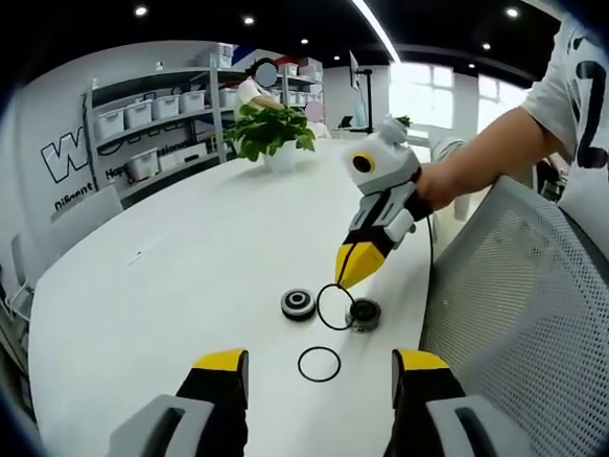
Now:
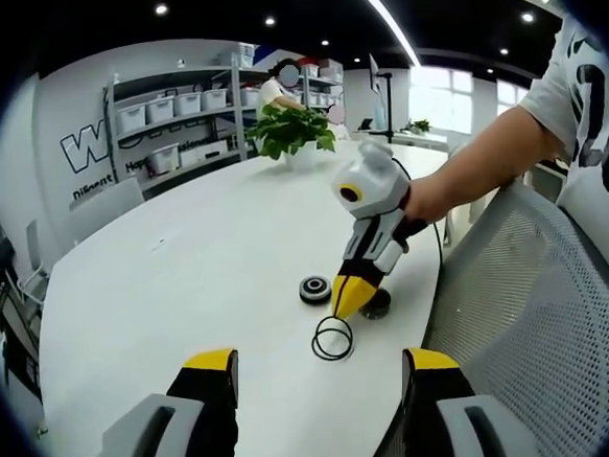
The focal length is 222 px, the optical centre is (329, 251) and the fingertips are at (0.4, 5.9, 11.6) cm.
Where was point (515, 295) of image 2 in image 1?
[512, 299]
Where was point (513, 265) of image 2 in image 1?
[509, 267]
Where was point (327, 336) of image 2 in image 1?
[315, 354]
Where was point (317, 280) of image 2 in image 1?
[299, 294]
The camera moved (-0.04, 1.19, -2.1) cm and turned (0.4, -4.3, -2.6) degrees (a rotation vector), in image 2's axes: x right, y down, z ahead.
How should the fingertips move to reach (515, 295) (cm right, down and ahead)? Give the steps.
Same point in image 1: (512, 299)
Lens distortion: significant, but it mostly cancels in the depth
Corrected for the turn = (512, 299) rotated by (-0.4, 4.3, 2.6) degrees = (540, 313)
Disparity in x = 540 - 515 = 25 px
Pixels from centre = 540 - 329 = 211 px
Depth = (focal length · move right - pixels from centre · move ahead) / disparity = (222 · (-0.04) - 211 · (-2.1)) / 25 = (-8.88 - (-443.1)) / 25 = 434.22 / 25 = 17.4 cm
Right of the camera ≈ 20.1 cm
Down from the camera ≈ 4.8 cm
From the fingertips = (right, down, depth) - fingertips = (20.1, 4.8, 17.4) - (0.4, 5.9, 11.6) = (19.7, -1.1, 5.8) cm
Between the fingers? no
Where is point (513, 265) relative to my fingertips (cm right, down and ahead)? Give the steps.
Same point in image 1: (509, 267)
Lens distortion: too large to triangulate
Estimated depth ≈ 19.1 cm
Right of the camera ≈ 21.2 cm
Down from the camera ≈ 1.6 cm
From the fingertips = (right, down, depth) - fingertips = (21.2, 1.6, 19.1) - (0.4, 5.9, 11.6) = (20.8, -4.3, 7.5) cm
Between the fingers? no
